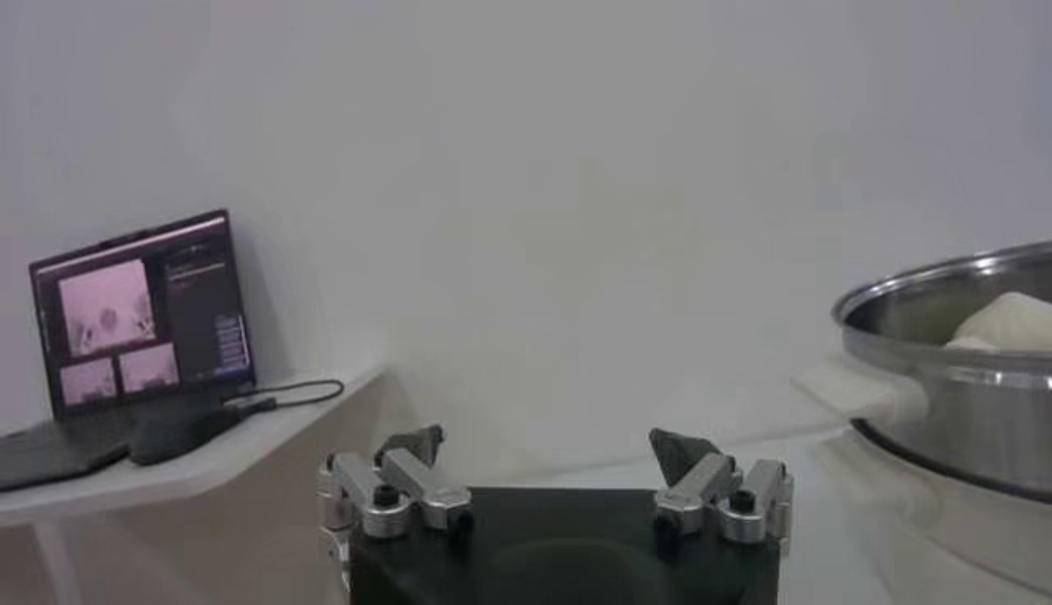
* **the handle at [867, 393] estimated length:** 7.3 cm
